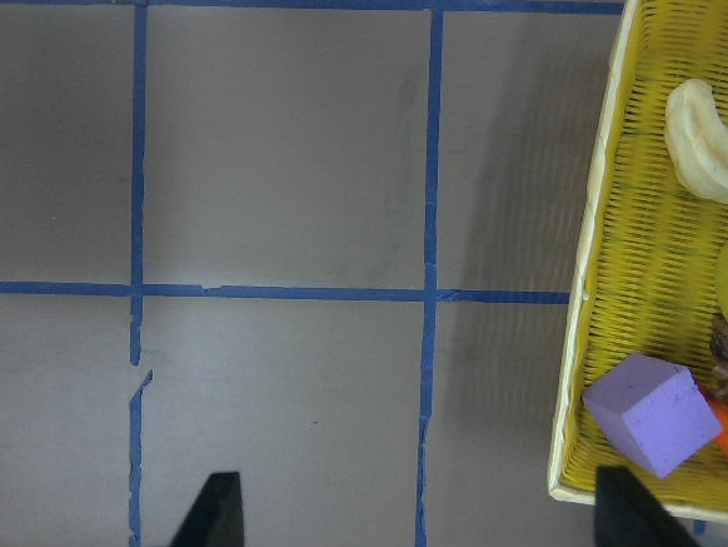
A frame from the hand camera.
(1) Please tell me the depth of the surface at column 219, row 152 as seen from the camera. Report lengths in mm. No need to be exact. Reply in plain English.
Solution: Somewhere near 474 millimetres.
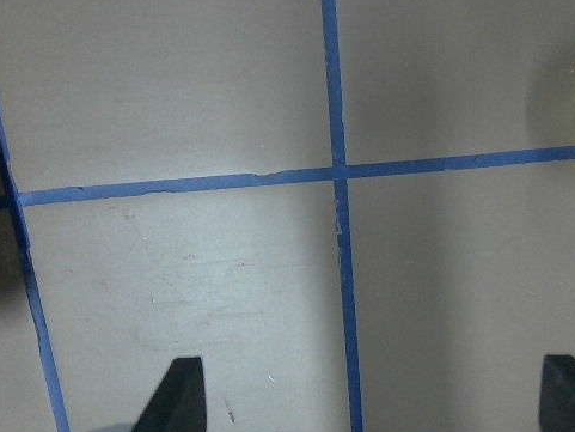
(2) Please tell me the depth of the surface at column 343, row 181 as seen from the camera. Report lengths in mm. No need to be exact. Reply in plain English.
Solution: Somewhere near 409 millimetres.
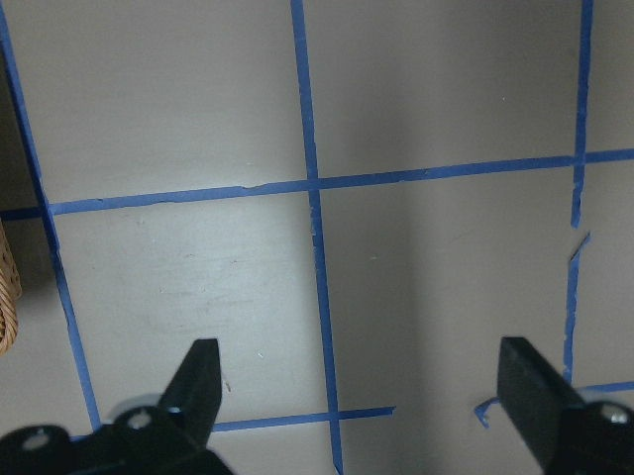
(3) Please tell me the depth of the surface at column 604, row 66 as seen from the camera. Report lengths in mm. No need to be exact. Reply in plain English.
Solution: Somewhere near 393 millimetres.
